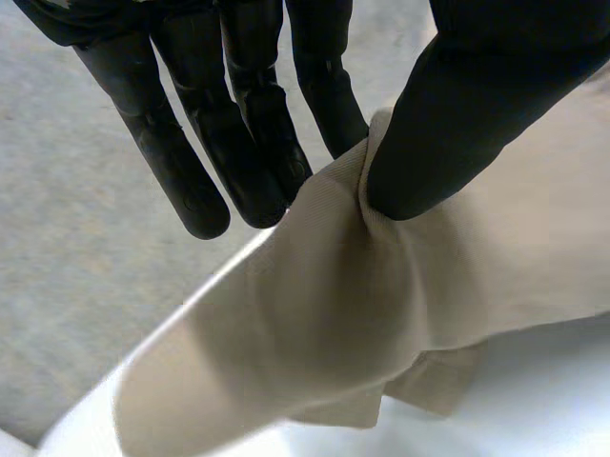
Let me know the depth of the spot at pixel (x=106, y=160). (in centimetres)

57.5 centimetres

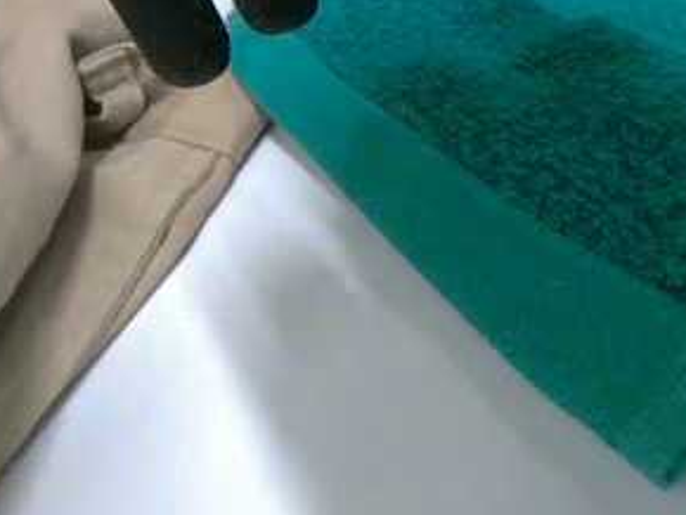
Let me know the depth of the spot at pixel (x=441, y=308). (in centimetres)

17.3 centimetres

